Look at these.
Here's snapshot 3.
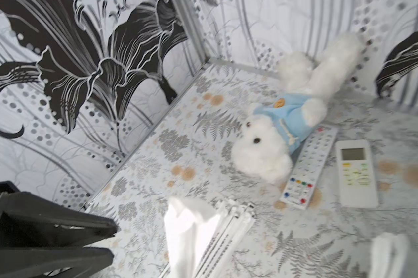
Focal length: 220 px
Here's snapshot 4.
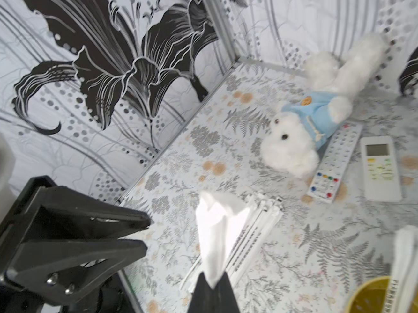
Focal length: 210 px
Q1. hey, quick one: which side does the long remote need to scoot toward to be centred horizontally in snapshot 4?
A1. Left

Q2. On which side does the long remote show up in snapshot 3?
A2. Right

